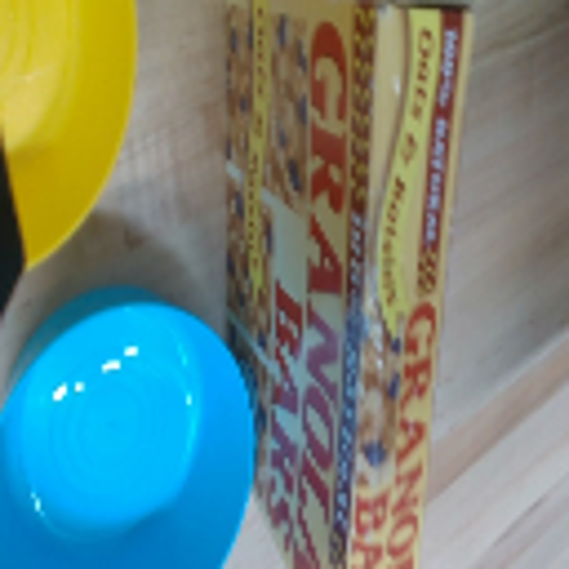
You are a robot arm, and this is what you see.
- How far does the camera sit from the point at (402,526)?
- roughly 8.1 in
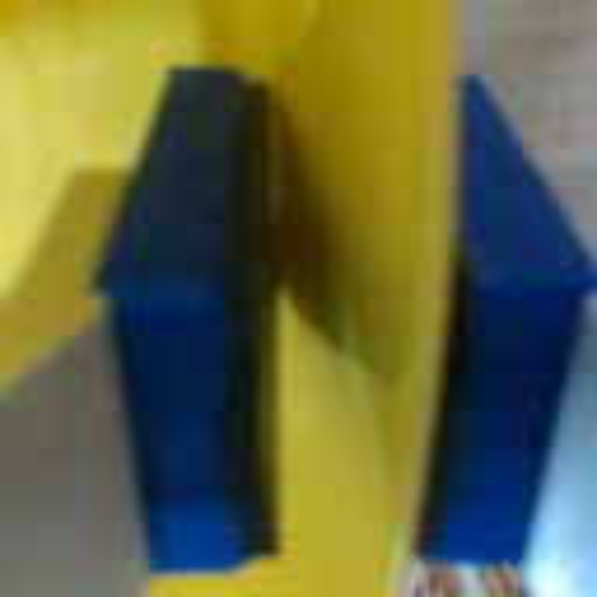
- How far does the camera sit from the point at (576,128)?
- roughly 3.5 in
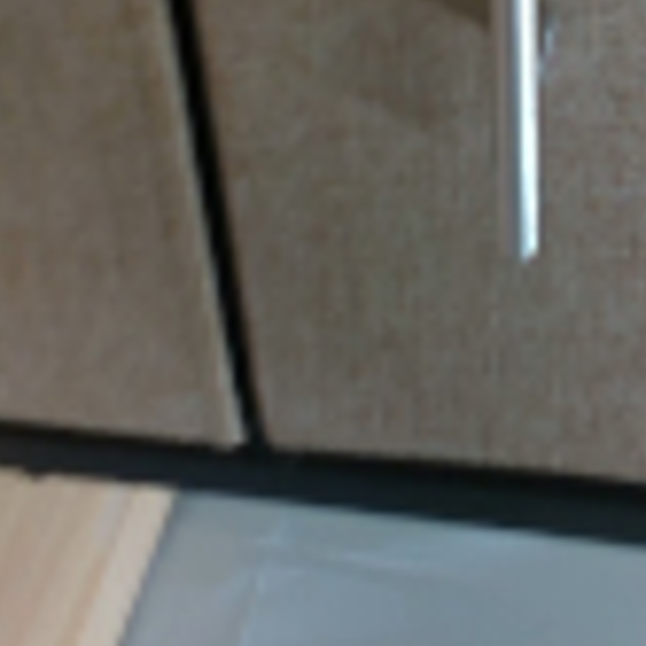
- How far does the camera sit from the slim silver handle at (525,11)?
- roughly 9.8 in
